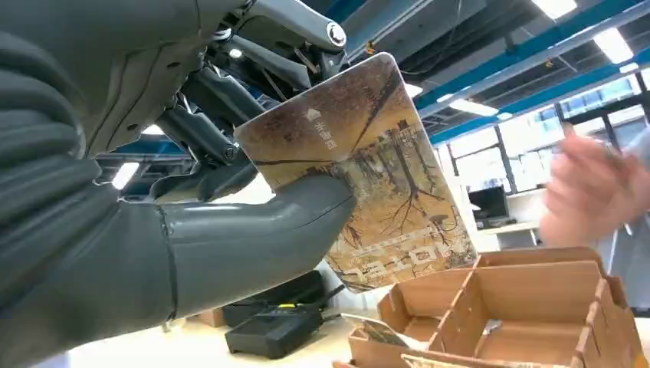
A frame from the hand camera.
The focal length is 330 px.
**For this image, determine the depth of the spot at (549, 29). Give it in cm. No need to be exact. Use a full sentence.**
In this image, the depth of the spot at (549, 29) is roughly 281 centimeters.

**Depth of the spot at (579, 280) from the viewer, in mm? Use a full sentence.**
The spot at (579, 280) sits 255 millimeters from the camera.

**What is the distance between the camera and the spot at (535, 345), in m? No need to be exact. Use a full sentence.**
Along the camera's viewing axis, the spot at (535, 345) is 0.27 meters out.

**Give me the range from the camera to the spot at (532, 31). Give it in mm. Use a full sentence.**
The spot at (532, 31) has a depth from the camera of 2852 millimeters.

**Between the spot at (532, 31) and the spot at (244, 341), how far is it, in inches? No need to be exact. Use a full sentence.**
The spot at (532, 31) lies at a distance from the spot at (244, 341) of about 133 inches.

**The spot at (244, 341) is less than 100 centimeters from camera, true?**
yep

